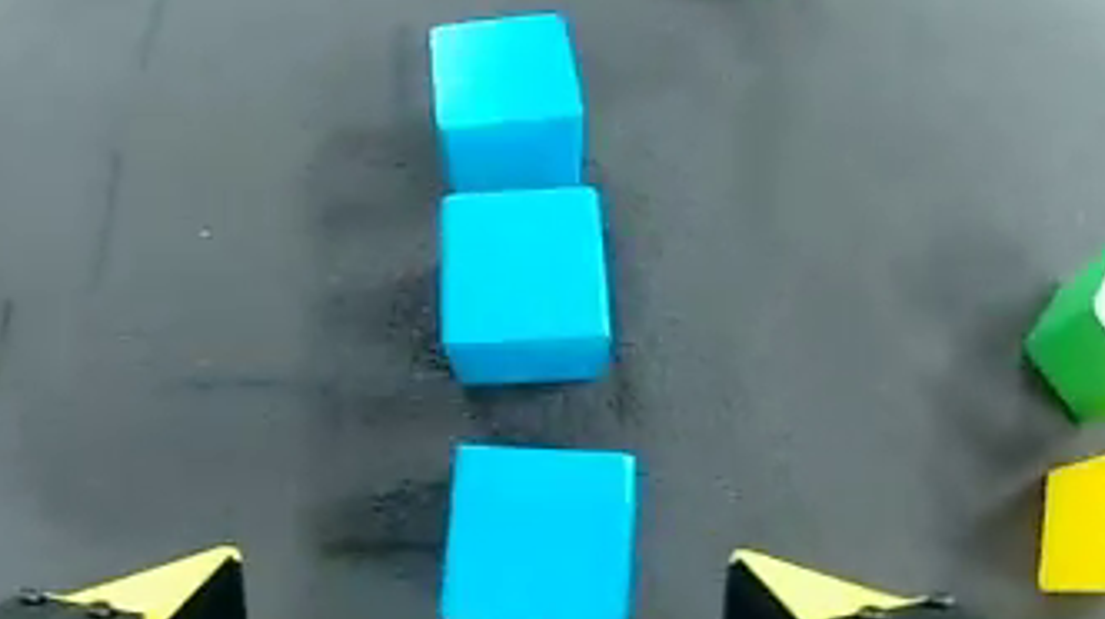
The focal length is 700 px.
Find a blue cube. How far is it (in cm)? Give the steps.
Position in the image: (540, 520)
Endpoints: (451, 535), (630, 544)
Size in pixels = sqrt((630 - 451)^2 + (544 - 535)^2) = 179 px
Real size: about 2.9 cm
Depth = focal length * real size / size in pixels = 700 * 2.9 / 179 = 11.3 cm
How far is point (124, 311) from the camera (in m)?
0.164
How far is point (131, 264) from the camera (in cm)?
16.8
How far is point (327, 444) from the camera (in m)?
0.147
